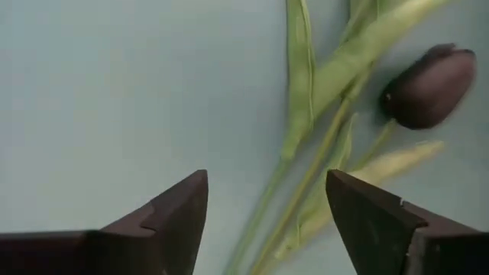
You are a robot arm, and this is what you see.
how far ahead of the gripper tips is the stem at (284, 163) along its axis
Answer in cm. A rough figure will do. 5cm forward.
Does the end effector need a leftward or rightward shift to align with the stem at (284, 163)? Right, I think.
